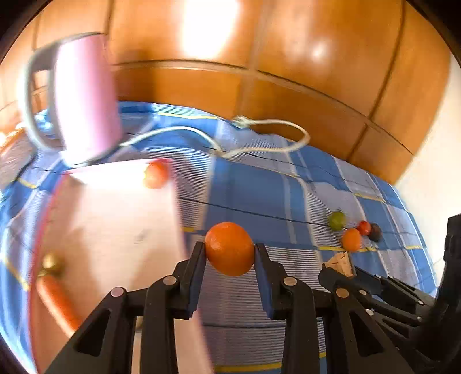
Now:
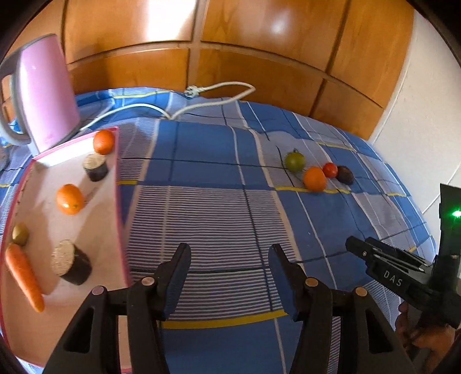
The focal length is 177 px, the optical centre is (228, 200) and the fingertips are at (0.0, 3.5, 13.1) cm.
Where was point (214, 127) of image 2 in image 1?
[266, 172]
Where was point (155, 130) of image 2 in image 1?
[208, 168]
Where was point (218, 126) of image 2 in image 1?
[270, 172]
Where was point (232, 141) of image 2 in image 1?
[283, 191]
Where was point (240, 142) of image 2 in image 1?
[289, 193]
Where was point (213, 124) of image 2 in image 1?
[265, 168]
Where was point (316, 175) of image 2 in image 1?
[355, 238]
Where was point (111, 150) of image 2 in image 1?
[163, 185]
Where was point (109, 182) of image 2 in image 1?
[164, 225]
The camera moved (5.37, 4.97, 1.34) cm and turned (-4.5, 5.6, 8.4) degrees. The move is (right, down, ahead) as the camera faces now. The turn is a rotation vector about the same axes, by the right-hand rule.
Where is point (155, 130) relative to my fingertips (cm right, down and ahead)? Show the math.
Match in image 1: (208, 168)
Lens distortion: too large to triangulate
Depth: about 26.0 cm
Right of the camera: about -12.2 cm
Down from the camera: about -11.6 cm
From the fingertips = (right, down, depth) - fingertips = (-12.2, -11.6, 26.0) - (0.0, 3.5, 13.1) = (-12.2, -15.1, 12.9) cm
Would closing now pinch that exact spot? no
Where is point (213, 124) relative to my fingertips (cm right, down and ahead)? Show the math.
Match in image 1: (265, 168)
Lens distortion: small
With the camera's turn undone = (265, 168) rotated by (4.5, -5.6, -8.4) degrees = (242, 150)
Disparity in x = 242 - 213 = 29 px
Pixels from centre = 242 - 228 = 14 px
Depth = (focal length * move right - pixels from centre * move ahead) / disparity = (177 * 5.37 - 14 * 1.34) / 29 = (950.49 - 18.76) / 29 = 931.73 / 29 = 32.1 cm
Right of the camera: about -3.0 cm
Down from the camera: about -14.9 cm
From the fingertips = (right, down, depth) - fingertips = (-3.0, -14.9, 32.1) - (0.0, 3.5, 13.1) = (-3.0, -18.4, 19.0) cm
Would closing now pinch that exact spot? no
